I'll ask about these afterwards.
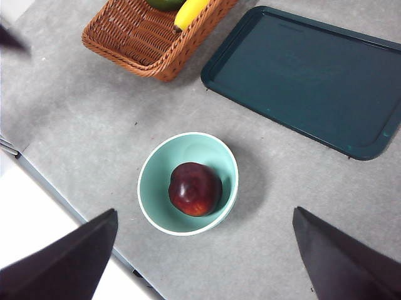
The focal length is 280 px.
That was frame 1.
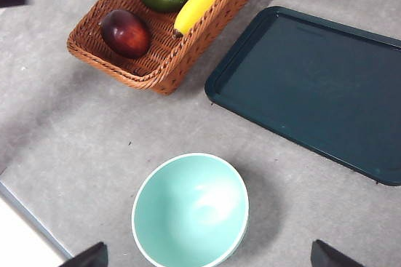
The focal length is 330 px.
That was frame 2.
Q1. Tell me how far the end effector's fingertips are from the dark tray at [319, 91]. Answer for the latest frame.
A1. about 31.5 centimetres

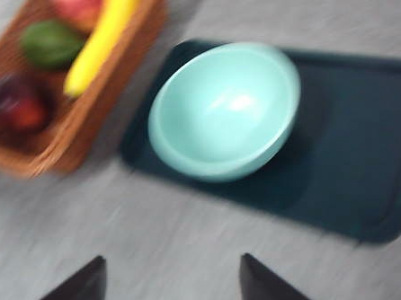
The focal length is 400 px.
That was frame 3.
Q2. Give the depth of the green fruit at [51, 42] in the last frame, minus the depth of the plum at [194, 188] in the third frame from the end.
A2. 15.3 centimetres

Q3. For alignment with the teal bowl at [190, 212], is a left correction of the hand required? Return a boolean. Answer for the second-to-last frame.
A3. true

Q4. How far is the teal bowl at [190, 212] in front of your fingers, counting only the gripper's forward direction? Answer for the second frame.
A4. about 22.8 centimetres

